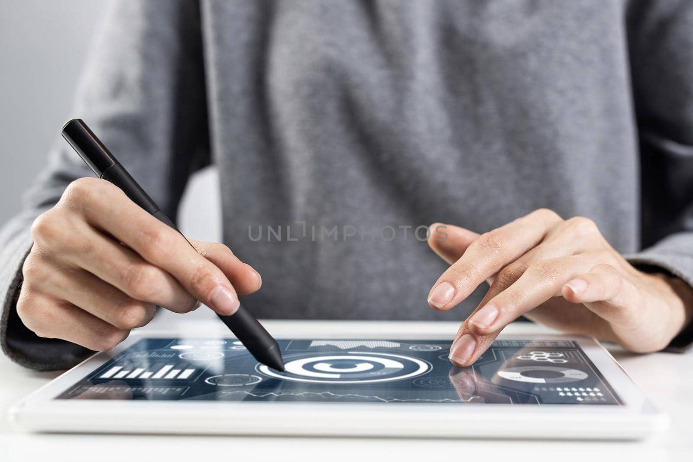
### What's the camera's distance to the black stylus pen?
Around 36.3 cm.

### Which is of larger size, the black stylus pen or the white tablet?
The white tablet.

